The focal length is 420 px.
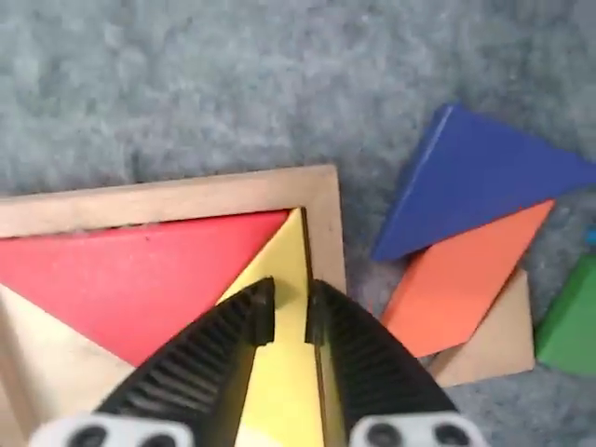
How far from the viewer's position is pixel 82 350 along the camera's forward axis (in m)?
0.139

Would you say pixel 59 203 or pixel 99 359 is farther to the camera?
pixel 99 359

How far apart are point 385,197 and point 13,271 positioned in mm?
108

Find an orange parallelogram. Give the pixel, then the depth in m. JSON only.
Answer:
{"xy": [462, 279], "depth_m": 0.121}

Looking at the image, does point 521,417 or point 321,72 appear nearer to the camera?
point 321,72

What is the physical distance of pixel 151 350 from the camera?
12.8cm

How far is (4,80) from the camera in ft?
0.371

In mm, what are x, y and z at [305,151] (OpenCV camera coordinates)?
(0, -20, 117)

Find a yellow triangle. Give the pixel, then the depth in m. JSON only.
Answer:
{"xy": [284, 244], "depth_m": 0.118}

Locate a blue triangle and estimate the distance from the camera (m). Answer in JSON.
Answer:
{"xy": [466, 177], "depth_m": 0.110}

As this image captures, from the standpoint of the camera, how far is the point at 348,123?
11.4cm

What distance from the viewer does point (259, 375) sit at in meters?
0.133

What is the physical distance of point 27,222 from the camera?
118 mm

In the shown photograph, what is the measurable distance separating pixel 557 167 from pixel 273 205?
0.075 meters

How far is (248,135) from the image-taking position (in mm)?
116

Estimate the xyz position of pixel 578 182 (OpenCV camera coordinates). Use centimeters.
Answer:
(7.2, -1.1, 11.1)

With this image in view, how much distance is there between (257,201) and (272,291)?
0.084 feet

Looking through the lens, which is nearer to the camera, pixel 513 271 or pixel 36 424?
pixel 513 271

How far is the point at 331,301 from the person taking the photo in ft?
0.371

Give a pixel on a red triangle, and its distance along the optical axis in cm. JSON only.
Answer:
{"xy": [122, 265], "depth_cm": 11.9}

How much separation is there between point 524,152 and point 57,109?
0.125 metres
